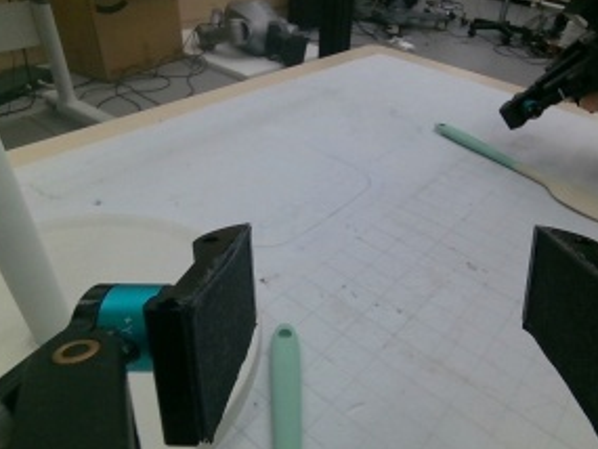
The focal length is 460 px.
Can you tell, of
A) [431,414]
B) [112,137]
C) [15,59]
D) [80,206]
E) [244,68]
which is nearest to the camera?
[431,414]

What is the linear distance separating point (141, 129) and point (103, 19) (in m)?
1.983

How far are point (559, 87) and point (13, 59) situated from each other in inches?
90.91

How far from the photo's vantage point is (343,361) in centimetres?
24.8

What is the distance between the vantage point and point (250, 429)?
217mm

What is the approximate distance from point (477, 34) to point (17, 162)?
365.8 cm

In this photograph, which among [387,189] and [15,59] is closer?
[387,189]

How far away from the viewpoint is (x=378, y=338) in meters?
0.261

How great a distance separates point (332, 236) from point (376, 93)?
307mm

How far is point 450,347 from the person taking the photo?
0.256 metres

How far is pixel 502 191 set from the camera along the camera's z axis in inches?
15.56

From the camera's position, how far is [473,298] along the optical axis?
28.7 centimetres

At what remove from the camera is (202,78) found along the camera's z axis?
2364 mm

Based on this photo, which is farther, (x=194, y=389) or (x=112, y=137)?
(x=112, y=137)

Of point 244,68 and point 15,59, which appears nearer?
point 15,59

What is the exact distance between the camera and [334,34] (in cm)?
148.4

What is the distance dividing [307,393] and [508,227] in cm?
22.1

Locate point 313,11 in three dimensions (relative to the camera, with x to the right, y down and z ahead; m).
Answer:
(0.108, -1.468, 3.169)

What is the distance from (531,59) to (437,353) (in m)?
3.299

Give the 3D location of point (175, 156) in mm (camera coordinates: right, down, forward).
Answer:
(-110, -61, 425)

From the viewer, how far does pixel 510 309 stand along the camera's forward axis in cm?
28.0

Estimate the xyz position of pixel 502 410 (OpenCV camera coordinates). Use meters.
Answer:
(0.105, 0.096, 0.224)

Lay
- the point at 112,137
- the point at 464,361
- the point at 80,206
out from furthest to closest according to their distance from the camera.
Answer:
the point at 112,137, the point at 80,206, the point at 464,361
